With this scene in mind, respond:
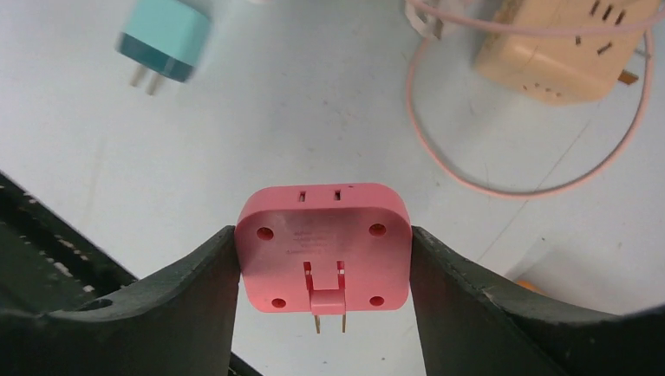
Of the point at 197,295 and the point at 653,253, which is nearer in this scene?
the point at 197,295

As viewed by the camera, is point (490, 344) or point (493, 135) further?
point (493, 135)

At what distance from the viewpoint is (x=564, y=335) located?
2.01 inches

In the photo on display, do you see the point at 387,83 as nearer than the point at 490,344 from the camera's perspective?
No

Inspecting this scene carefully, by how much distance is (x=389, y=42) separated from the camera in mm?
240

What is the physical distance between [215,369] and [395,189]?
17.4cm

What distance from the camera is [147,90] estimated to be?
257 millimetres

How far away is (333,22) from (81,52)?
0.178m

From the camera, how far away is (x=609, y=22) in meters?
0.176

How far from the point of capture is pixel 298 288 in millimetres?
146

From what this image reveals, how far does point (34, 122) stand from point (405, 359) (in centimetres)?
32.1

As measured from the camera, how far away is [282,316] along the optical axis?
0.272 meters

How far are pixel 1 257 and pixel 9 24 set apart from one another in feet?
0.569

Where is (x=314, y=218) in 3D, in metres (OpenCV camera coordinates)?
(-0.006, 0.011, 0.129)

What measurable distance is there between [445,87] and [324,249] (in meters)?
0.155

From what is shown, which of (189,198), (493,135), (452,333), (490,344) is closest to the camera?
(490,344)

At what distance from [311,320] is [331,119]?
0.475 feet

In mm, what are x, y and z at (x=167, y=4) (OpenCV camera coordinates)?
(-100, -111, 223)

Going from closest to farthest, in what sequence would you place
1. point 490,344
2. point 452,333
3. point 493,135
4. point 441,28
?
point 490,344
point 452,333
point 441,28
point 493,135

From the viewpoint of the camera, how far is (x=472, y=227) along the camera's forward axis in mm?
252

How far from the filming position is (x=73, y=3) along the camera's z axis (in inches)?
9.97

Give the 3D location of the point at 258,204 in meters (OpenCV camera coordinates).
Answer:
(-0.026, 0.006, 0.133)

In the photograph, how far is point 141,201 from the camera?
0.269 m
